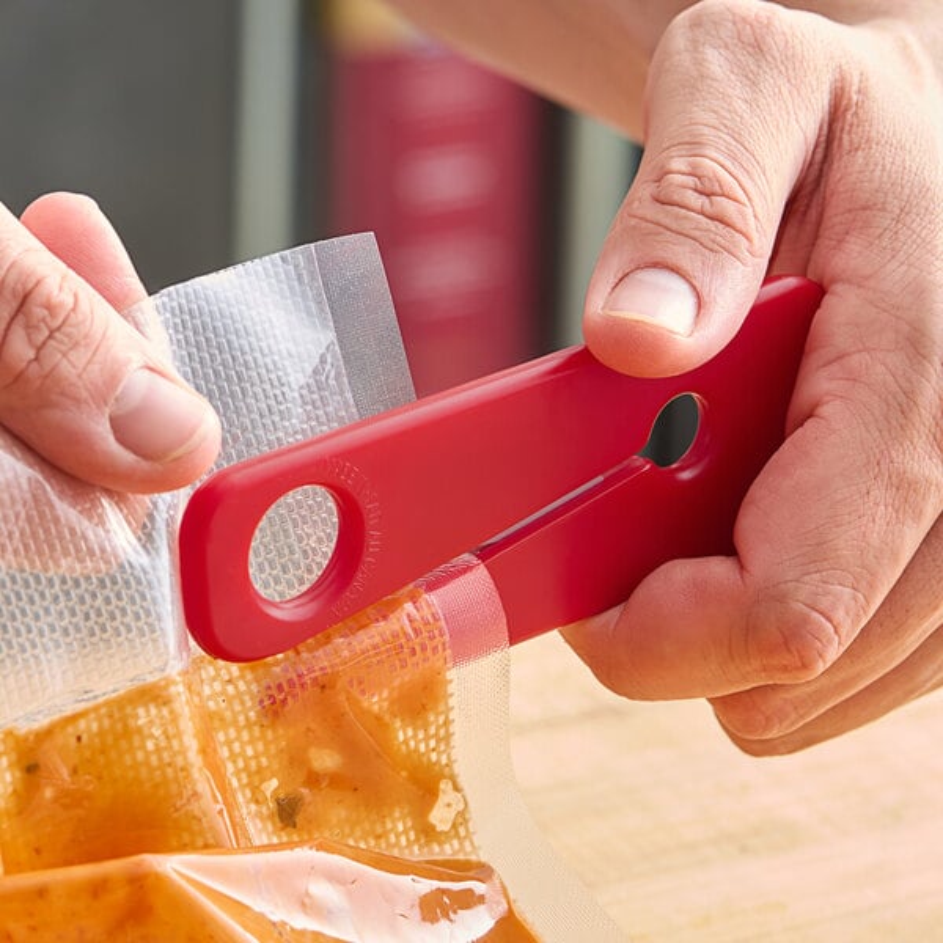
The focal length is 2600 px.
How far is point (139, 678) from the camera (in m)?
0.435
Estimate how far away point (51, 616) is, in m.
0.424
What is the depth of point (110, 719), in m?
0.435
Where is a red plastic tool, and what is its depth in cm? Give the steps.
Pixel: (505, 486)
Opposite edges: (184, 585), (788, 401)
Apparent size = √((788 - 184)² + (585 - 401)²) = 631 px
Physical size ≈ 11.0 cm
Distance from the camera = focal length · physical size / apparent size = 2600 · 11.0 / 631 = 45.3 cm
